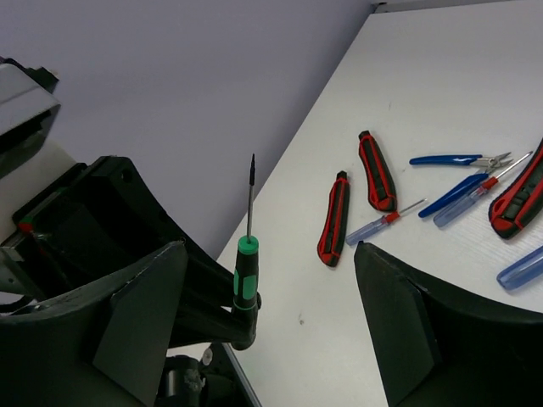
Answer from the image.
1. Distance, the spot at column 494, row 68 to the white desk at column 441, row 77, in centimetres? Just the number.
7.0
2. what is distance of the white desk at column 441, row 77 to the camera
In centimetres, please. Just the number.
50.2
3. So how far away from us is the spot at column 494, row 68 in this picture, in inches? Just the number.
17.6
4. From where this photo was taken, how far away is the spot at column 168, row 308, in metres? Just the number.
0.123
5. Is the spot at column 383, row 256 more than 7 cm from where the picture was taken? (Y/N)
Y.
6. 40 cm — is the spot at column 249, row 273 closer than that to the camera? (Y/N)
Y.
